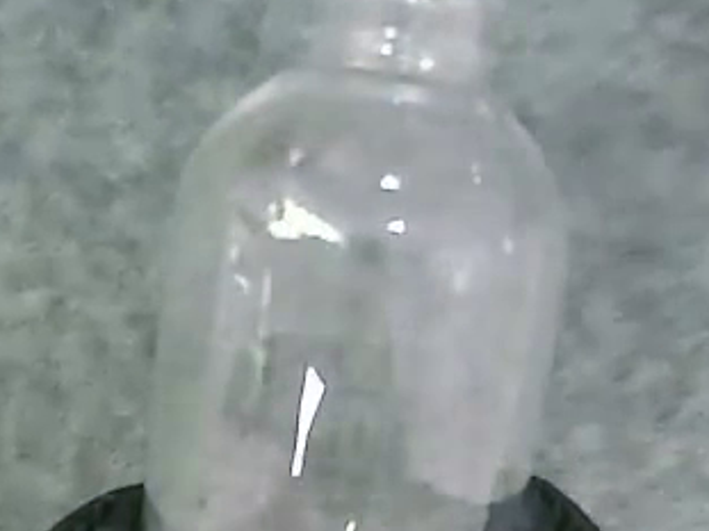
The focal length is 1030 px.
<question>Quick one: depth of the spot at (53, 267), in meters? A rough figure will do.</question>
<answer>Around 0.13 meters.</answer>
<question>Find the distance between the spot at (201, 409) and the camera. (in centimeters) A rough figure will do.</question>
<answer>12 centimeters, roughly.</answer>
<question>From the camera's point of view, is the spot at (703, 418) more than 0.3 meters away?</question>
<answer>Nope.</answer>
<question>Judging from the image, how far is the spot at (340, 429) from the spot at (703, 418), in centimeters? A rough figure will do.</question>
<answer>It comes to 6 centimeters.</answer>
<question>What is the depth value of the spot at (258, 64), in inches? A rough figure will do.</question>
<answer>Maybe 5 inches.</answer>
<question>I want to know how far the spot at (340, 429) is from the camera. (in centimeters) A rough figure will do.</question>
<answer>Roughly 12 centimeters from the viewpoint.</answer>
